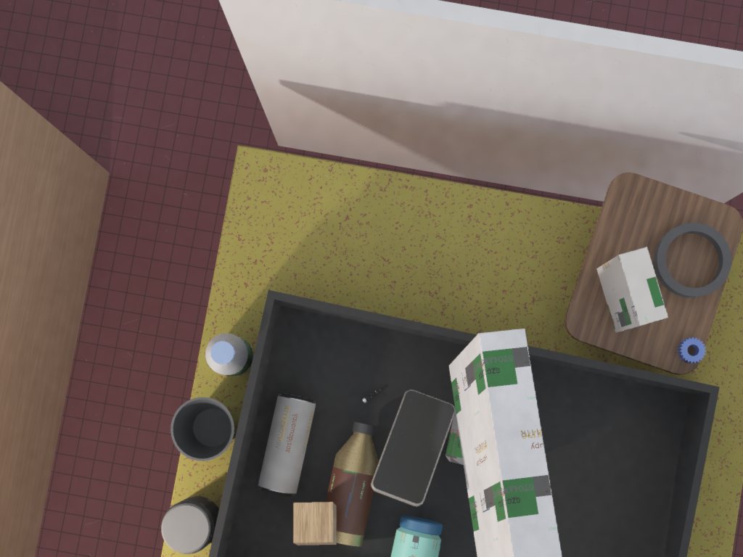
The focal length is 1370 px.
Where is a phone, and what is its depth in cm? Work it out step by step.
Location: (413, 447)
Edge pixels: (395, 498), (432, 396)
Size in pixels = sqrt((432 - 395)^2 + (498 - 396)^2) = 109 px
Physical size: about 14.6 cm
Distance = focal length * physical size / size in pixels = 1370 * 14.6 / 109 = 183.5 cm
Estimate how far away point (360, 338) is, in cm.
190.0
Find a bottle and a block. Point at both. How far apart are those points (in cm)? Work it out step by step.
Bottle: at (229, 355), depth: about 176.0 cm
Block: at (314, 524), depth: about 176.9 cm
Difference across the image: about 24.5 cm
Depth difference = 176.9 - 176.0 = 0.9 cm
Straight-line distance = sqrt(difference across the image^2 + depth difference^2) = sqrt(24.5^2 + 0.9^2) = 24.5 cm
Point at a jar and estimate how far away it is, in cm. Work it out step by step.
Location: (190, 524)
Edge pixels: (163, 518), (214, 530)
Size in pixels = sqrt((214 - 163)^2 + (530 - 518)^2) = 52 px
Physical size: about 6.8 cm
Distance = focal length * physical size / size in pixels = 1370 * 6.8 / 52 = 179.2 cm
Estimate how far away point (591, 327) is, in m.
1.830
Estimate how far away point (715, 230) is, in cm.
181.6
